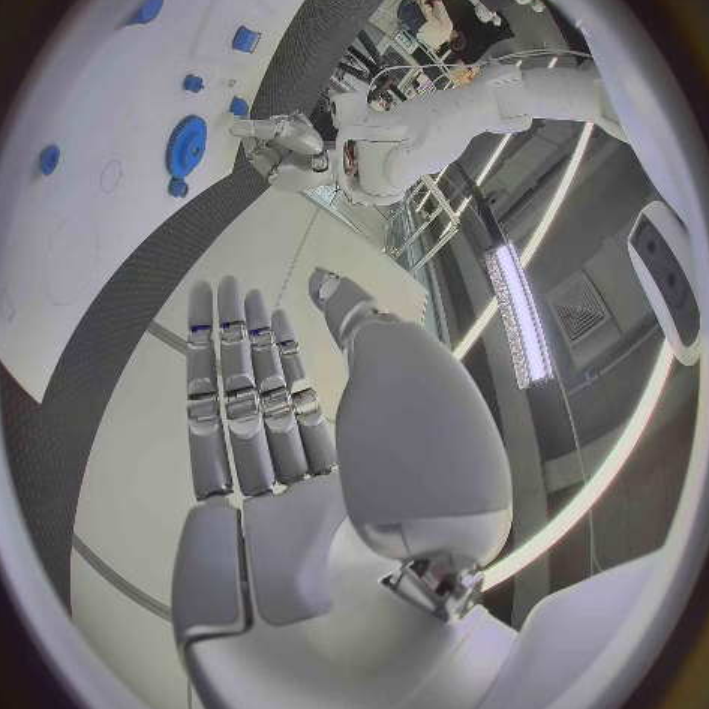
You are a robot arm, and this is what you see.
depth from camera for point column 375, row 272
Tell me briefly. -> From the viewpoint of this photo, point column 375, row 272 is 140.0 centimeters away.
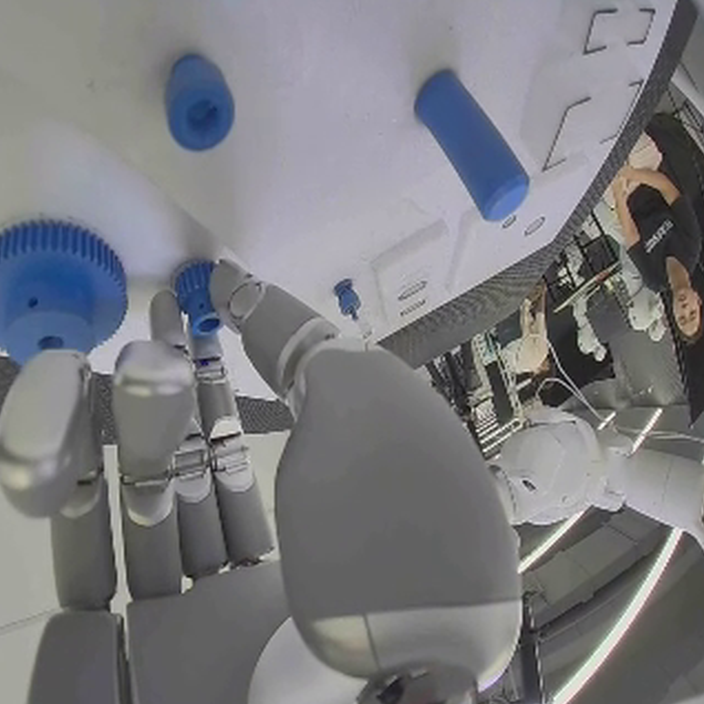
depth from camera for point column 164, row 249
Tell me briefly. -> From the viewpoint of this photo, point column 164, row 249 is 9.6 centimeters away.
